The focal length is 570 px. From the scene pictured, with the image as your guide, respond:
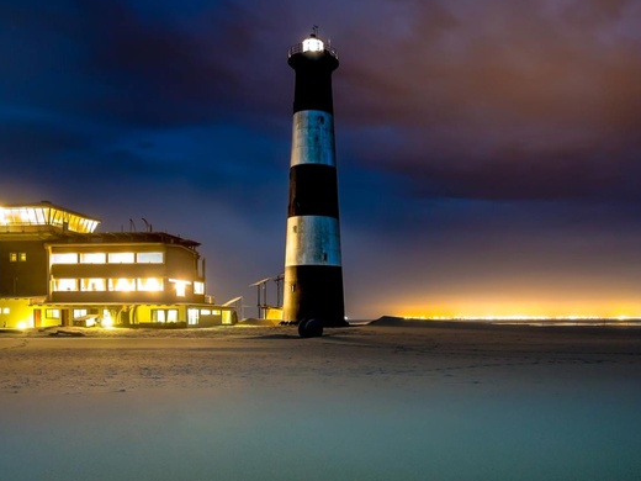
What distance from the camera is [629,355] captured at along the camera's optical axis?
19.3 m

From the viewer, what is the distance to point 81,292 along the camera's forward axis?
197ft

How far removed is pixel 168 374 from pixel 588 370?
1144 cm

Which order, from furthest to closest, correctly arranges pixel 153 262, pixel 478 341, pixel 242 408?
pixel 153 262 > pixel 478 341 > pixel 242 408

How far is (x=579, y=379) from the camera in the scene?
43.6ft

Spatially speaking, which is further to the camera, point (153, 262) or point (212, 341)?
point (153, 262)

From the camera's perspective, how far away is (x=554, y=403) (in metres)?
10.1

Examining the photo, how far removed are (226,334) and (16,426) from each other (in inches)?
1119

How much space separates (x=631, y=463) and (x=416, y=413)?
12.8 feet

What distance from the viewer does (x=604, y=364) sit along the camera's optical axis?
16562 millimetres

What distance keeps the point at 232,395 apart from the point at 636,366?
11.6 metres

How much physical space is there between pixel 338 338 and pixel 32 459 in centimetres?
2473

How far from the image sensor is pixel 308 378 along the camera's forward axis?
1478 centimetres

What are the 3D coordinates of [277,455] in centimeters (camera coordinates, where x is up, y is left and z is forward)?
(-270, 50, 734)

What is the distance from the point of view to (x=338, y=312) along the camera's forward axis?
1577 inches

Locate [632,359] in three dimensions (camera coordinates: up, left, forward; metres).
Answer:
(-4.01, -10.45, 17.92)

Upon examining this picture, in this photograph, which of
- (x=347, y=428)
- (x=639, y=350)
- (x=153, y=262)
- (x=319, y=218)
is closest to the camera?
(x=347, y=428)

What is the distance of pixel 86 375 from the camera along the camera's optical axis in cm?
1583

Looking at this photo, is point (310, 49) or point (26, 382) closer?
point (26, 382)

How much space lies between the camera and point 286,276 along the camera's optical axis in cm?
4010

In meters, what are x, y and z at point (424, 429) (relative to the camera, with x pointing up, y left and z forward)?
(-2.84, -1.58, 8.45)

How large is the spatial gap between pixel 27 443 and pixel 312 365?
33.5ft
